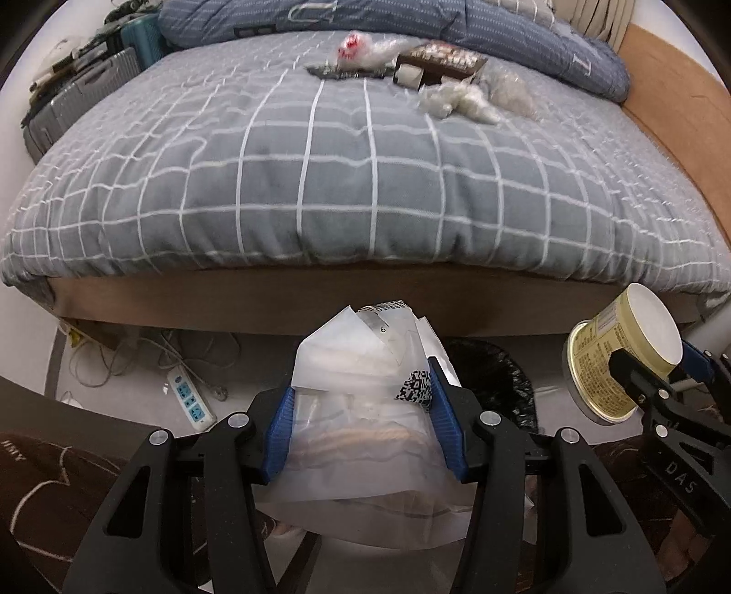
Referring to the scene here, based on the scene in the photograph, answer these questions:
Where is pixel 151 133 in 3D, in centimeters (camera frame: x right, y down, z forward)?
(-22.2, -17.5, 19.2)

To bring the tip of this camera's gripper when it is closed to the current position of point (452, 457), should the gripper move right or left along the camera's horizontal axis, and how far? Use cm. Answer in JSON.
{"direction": "right", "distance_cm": 2.6}

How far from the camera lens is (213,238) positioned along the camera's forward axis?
184mm

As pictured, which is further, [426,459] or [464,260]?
[464,260]

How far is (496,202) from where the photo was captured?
7.06 inches

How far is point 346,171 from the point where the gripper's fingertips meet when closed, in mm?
128

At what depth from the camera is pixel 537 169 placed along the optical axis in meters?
0.182

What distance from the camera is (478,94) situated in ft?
0.646

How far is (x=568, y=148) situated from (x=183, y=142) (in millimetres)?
380

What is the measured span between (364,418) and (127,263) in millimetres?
245

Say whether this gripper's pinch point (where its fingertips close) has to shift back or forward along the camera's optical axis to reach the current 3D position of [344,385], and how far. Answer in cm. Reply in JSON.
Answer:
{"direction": "back", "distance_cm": 3.8}

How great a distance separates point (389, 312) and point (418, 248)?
0.316ft

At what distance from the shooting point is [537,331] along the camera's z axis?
0.398 meters

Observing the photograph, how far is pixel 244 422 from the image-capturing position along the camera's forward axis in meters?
0.072

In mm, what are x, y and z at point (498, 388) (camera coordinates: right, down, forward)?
(213, 138, 391)

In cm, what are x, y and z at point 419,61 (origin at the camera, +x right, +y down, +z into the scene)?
(6.2, -26.3, 22.3)

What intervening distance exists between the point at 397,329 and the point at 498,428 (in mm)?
51

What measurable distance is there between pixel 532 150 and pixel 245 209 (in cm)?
24.3

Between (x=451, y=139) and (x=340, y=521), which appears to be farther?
(x=451, y=139)

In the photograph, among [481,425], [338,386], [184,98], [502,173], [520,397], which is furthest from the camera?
[520,397]

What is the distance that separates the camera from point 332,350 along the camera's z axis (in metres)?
0.098

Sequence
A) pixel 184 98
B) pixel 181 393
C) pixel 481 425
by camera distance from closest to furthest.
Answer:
pixel 481 425 < pixel 184 98 < pixel 181 393

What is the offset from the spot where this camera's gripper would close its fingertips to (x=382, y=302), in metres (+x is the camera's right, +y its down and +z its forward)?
(0.021, -0.032, 0.169)

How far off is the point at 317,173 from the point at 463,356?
34.3 cm

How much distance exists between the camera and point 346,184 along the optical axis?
0.567ft

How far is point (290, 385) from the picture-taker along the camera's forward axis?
3.72 inches

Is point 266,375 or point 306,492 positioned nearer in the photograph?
point 306,492
